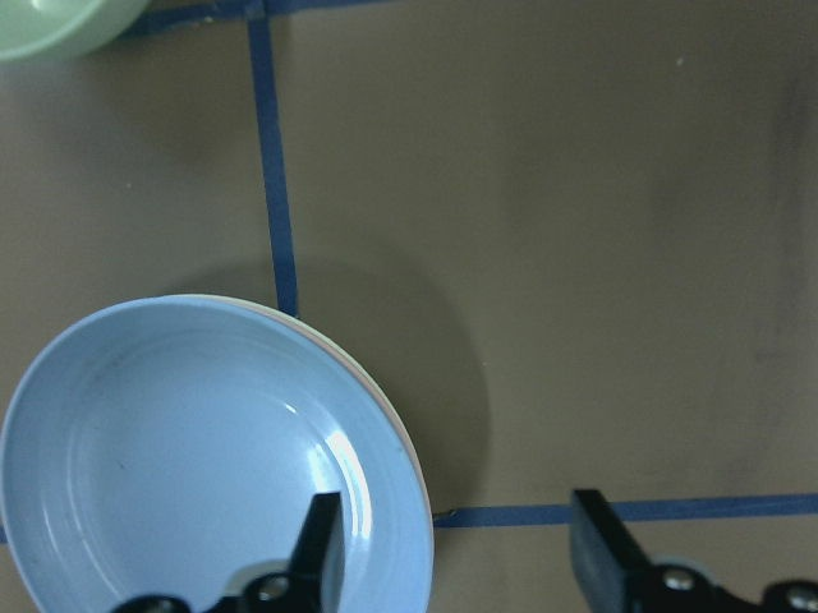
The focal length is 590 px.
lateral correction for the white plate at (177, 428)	Left.
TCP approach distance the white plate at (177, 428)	12.2 centimeters.
